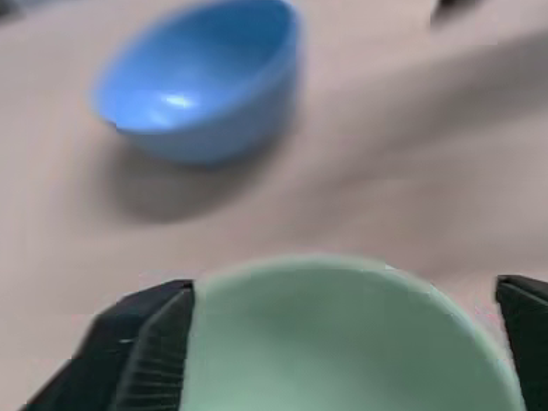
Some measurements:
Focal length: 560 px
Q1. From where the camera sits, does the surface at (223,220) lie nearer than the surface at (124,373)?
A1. No.

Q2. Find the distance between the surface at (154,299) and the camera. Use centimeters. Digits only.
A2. 8.6

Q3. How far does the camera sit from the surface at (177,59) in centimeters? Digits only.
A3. 40.2

